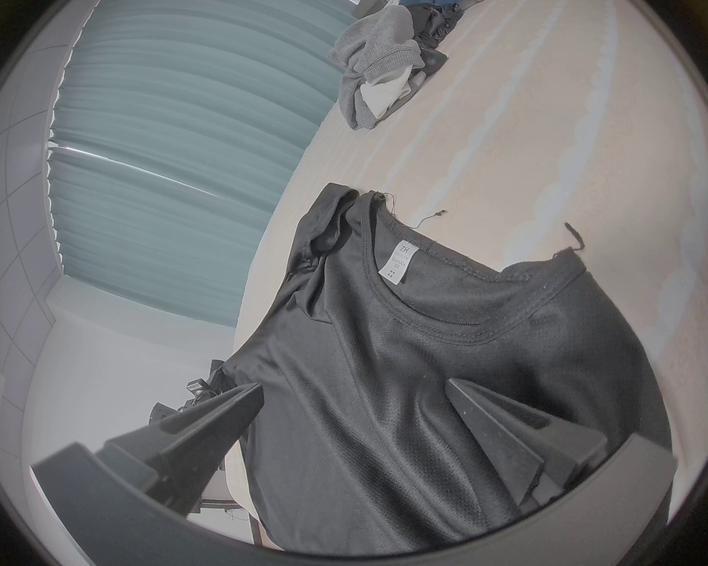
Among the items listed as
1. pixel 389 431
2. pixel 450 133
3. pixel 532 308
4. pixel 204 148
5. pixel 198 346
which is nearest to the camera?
pixel 532 308

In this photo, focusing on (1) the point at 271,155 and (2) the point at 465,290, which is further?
(1) the point at 271,155

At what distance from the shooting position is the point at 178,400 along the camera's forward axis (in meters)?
1.555

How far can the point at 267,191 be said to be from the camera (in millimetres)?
1384

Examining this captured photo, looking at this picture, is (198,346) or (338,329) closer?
(338,329)

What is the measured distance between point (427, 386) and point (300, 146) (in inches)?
61.90

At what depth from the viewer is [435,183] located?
0.144m

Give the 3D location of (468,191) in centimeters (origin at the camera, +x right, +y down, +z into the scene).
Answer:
(7.7, -6.1, 11.7)

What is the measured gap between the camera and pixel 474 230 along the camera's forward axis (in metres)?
0.108

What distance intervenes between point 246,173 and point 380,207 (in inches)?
59.53

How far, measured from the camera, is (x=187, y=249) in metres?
1.480

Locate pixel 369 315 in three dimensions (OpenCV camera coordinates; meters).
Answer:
(0.013, 0.026, 0.158)

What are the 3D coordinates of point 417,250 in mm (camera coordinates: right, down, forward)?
(45, -23, 138)

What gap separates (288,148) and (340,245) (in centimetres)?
140.0

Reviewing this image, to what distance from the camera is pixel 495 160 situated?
0.103m

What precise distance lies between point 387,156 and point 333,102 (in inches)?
53.93

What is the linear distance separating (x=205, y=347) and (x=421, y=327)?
2647mm

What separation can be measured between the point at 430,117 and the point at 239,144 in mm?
1487

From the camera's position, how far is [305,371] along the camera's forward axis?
203 millimetres

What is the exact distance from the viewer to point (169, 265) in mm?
1512

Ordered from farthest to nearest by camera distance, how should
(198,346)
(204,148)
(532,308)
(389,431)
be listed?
(198,346), (204,148), (389,431), (532,308)

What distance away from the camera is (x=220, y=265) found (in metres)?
1.695

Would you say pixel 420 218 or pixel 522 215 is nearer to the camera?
pixel 522 215
